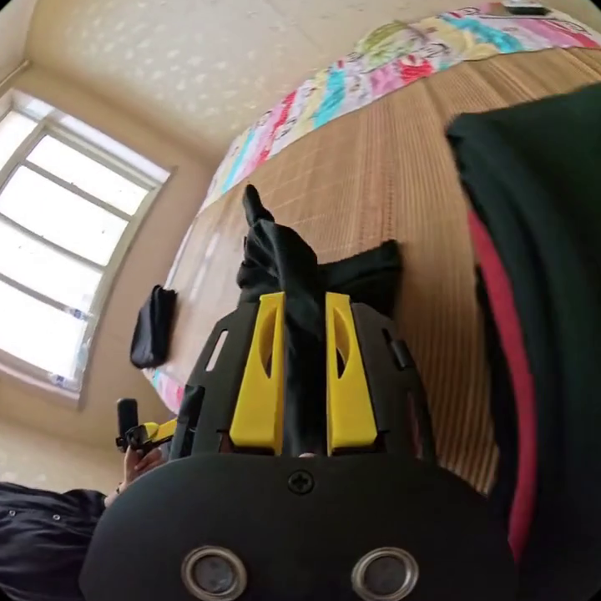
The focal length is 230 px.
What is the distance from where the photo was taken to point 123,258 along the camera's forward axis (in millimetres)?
1630

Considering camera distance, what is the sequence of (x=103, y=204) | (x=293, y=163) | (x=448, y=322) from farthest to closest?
1. (x=103, y=204)
2. (x=293, y=163)
3. (x=448, y=322)

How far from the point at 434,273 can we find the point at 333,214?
0.936 ft

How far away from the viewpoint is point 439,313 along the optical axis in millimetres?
279

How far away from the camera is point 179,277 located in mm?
1246

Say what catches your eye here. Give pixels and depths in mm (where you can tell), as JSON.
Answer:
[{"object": "mat", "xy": [391, 184], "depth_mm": 424}, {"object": "window", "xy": [42, 244]}, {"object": "black long sleeve", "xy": [284, 260]}]

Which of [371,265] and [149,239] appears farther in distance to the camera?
[149,239]

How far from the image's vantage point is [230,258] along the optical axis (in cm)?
81.8

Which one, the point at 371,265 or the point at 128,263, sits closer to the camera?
the point at 371,265

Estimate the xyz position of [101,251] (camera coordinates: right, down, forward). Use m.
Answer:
(-1.791, -0.444, 1.637)

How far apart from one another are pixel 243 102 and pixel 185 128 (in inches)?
27.03

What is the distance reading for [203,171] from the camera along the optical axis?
205.6cm

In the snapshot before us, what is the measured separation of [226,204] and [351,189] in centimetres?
84.7

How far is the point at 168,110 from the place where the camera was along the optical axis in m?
1.508

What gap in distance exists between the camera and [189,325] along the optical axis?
875 mm

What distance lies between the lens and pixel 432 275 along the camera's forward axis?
305 mm

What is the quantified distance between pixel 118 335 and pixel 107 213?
1.147 metres

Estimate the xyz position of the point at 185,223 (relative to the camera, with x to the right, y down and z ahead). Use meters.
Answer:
(-1.062, -0.714, 1.958)
